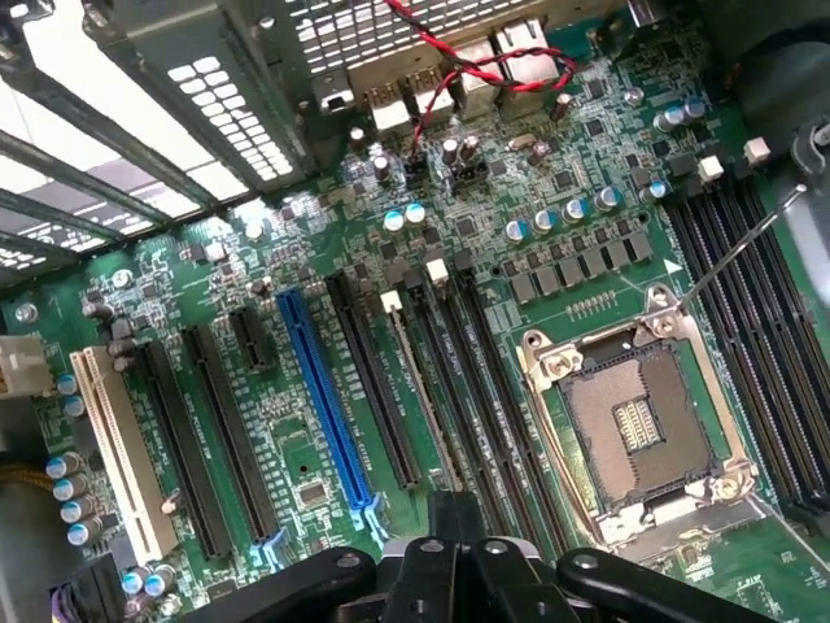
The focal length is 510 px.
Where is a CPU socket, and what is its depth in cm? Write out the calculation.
Pixel: (636, 423)
Edge pixels: (599, 331), (685, 541)
Span in the image = √((685 − 599)² + (541 − 331)²) = 227 px
Actual span ≈ 8.9 cm
Distance from the camera = focal length × actual span ÷ span in the image = 510 × 8.9 ÷ 227 = 20.0 cm
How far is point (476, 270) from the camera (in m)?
0.215
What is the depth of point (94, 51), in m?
0.111
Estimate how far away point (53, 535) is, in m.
0.202
